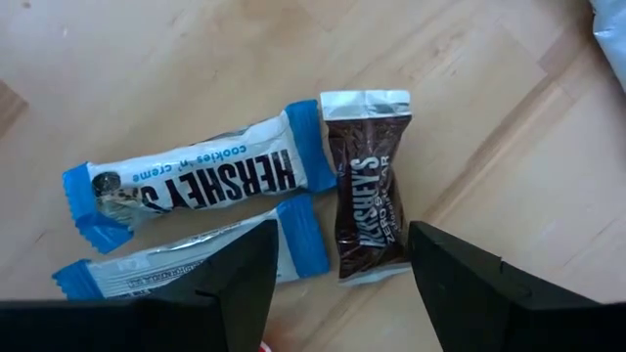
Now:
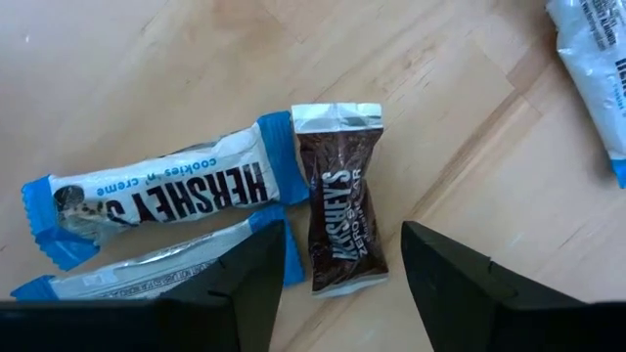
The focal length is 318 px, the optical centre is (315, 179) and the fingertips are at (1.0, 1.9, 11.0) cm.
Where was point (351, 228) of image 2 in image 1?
[379, 215]
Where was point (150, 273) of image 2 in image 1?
[181, 259]
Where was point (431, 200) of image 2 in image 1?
[458, 190]
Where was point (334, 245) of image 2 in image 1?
[361, 232]
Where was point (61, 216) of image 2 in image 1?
[99, 201]
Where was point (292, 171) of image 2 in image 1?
[319, 159]
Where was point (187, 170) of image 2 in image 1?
[218, 157]
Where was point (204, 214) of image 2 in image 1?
[234, 201]
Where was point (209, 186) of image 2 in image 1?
[239, 173]
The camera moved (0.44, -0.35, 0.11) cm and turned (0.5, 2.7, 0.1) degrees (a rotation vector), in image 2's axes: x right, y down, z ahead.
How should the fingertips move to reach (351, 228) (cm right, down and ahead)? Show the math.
In image 1: (379, 215)
Lens distortion: small
Corrected for the turn = (379, 215) rotated by (-0.5, -2.7, -0.1) degrees = (364, 217)
Shift in x = 364 - 351 = 13 px
Pixels from centre = 364 - 315 = 49 px
Depth = (focal length · move right - pixels from centre · move ahead) / shift = (318 · 0.44 - 49 · 0.11) / 13 = (139.92 - 5.39) / 13 = 134.53 / 13 = 10.3 cm
Right of the camera = (x - centre x) · depth / focal length = (351 - 315) · 10.3 / 318 = 1.2 cm
Down from the camera = (y - centre y) · depth / focal length = (228 - 179) · 10.3 / 318 = 1.6 cm
From the fingertips = (right, down, depth) - fingertips = (1.2, 1.6, 10.3) - (1.0, 1.9, 11.0) = (0.2, -0.3, -0.7) cm
Between the fingers? yes
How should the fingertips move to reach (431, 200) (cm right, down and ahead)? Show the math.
In image 1: (458, 190)
Lens distortion: small
Corrected for the turn = (458, 190) rotated by (-0.5, -2.7, -0.1) degrees = (440, 192)
Shift in x = 440 - 431 = 9 px, too small to triangulate
Depth ≈ 12.6 cm
Right of the camera = (x - centre x) · depth / focal length = (431 - 315) · 12.6 / 318 = 4.6 cm
Down from the camera = (y - centre y) · depth / focal length = (200 - 179) · 12.6 / 318 = 0.8 cm
From the fingertips = (right, down, depth) - fingertips = (4.6, 0.8, 12.6) - (1.0, 1.9, 11.0) = (3.6, -1.1, 1.6) cm
Between the fingers? no
